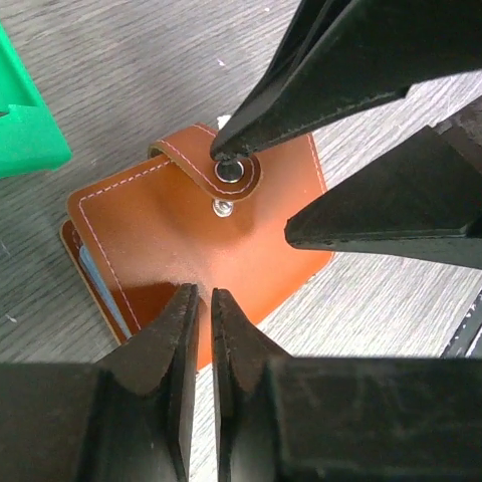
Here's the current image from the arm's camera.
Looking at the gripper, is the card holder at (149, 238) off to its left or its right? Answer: Left.
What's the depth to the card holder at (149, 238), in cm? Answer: 14.4 cm from the camera.
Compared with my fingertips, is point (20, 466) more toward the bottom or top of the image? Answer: Point (20, 466) is closer to the bottom edge than the fingertips.
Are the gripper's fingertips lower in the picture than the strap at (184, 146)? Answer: Yes.
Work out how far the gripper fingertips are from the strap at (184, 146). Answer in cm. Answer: 5.2 cm away.
